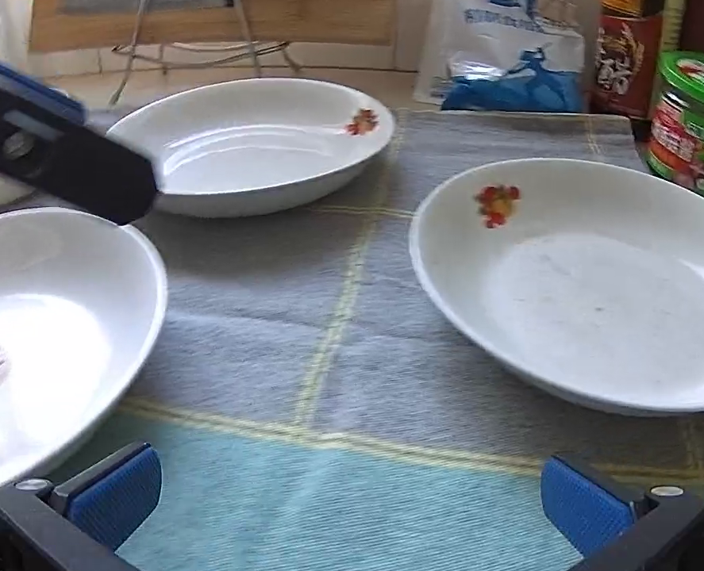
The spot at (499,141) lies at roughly 0.407 m from the camera.
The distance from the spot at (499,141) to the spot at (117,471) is 0.366 m.
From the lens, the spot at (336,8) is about 0.446 m away.
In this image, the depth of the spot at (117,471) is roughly 0.105 m.
